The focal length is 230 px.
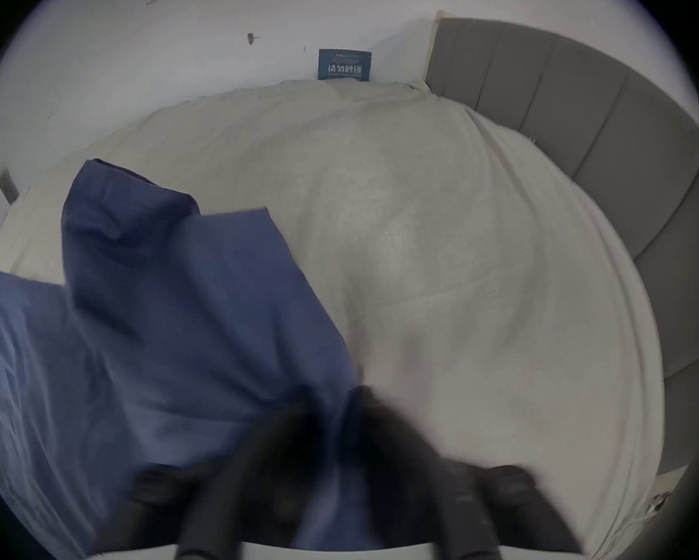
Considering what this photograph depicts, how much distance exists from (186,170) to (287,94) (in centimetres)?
34.8

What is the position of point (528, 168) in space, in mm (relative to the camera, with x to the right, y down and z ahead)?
(247, -154, 237)

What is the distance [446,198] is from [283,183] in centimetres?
14.0

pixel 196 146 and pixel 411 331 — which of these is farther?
pixel 196 146

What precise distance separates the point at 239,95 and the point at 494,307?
67.2 cm

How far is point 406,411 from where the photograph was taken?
3.99 inches

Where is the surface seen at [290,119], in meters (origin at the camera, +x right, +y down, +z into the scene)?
(-0.080, -0.226, 0.271)

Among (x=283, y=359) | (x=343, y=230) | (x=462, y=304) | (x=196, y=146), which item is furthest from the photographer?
(x=196, y=146)

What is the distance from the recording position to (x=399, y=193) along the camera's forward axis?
0.183 metres

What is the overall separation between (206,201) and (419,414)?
0.212 metres

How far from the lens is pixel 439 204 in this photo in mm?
180

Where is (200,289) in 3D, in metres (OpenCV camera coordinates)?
(-0.083, 0.005, 0.114)

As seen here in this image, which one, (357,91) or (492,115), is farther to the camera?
(357,91)

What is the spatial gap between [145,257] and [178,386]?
0.092m

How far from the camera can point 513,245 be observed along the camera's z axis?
165mm

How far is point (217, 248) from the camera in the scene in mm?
121

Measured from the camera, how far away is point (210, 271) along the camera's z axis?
11.6cm

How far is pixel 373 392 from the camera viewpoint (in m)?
0.105

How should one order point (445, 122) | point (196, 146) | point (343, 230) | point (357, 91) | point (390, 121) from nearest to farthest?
point (343, 230) → point (196, 146) → point (390, 121) → point (445, 122) → point (357, 91)

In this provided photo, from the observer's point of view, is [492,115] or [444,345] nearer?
[444,345]

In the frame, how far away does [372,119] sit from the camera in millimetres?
280

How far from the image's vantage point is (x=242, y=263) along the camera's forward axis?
12.1 centimetres

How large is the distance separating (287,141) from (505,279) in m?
0.249
